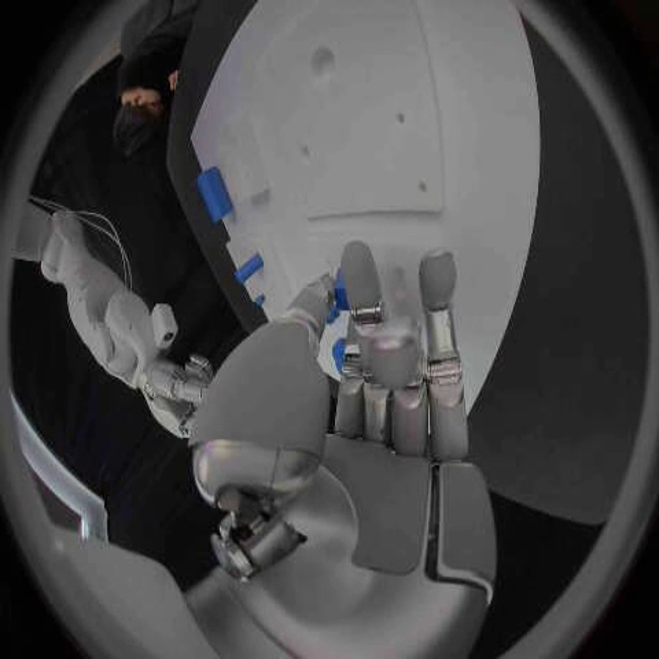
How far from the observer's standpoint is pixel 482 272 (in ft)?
0.28

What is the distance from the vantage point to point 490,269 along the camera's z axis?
8.1 centimetres

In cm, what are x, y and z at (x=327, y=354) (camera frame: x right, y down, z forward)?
(-0.8, 3.0, 27.6)

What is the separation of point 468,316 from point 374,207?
3.33 inches

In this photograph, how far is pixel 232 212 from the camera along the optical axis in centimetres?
22.8

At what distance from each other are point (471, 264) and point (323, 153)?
4.22 inches

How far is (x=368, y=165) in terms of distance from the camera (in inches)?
3.53

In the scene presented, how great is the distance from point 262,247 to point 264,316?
8.62 inches

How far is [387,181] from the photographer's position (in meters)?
0.09

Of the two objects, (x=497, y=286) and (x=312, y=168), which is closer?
(x=497, y=286)

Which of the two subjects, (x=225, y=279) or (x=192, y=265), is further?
(x=192, y=265)

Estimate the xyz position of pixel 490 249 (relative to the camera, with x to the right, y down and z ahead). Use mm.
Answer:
(86, -35, 76)

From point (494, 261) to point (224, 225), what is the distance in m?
0.37

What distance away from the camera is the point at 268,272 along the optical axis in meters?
0.23

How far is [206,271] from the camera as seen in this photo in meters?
0.68

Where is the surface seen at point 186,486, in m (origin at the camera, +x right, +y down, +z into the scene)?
(-0.696, 0.597, 0.593)

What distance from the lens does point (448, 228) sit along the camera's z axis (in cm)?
8.6

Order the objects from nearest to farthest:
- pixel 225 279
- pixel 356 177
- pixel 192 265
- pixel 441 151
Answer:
pixel 441 151 → pixel 356 177 → pixel 225 279 → pixel 192 265

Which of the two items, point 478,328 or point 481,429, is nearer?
point 478,328

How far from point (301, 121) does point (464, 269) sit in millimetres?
130

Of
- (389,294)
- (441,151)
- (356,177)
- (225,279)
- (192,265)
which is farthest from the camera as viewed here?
(192,265)

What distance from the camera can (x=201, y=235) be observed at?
43.3 cm

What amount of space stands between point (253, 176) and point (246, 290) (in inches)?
11.41
